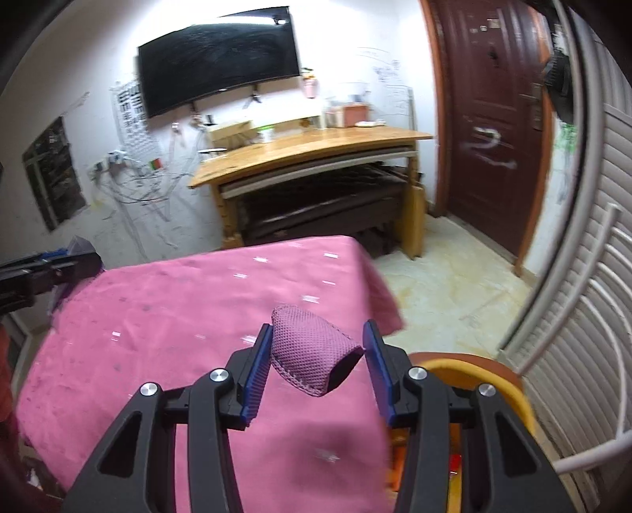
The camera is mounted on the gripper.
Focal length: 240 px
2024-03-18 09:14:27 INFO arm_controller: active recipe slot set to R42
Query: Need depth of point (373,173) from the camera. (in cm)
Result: 130.0 cm.
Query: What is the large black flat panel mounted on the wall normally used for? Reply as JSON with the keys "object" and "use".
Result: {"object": "television", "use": "watching videos and programmes"}
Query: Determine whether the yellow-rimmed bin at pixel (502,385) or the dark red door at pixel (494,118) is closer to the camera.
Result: The yellow-rimmed bin.
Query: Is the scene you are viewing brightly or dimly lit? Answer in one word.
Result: Brightly
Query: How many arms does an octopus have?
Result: An octopus has eight arms.
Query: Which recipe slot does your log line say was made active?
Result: The active recipe slot was set to R42.
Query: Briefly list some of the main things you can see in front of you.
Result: Pink cloth, wooden table, wall-mounted screen, door, yellow container
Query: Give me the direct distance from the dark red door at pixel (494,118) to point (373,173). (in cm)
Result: 89.2 cm.
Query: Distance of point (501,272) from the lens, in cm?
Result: 120.2 cm.
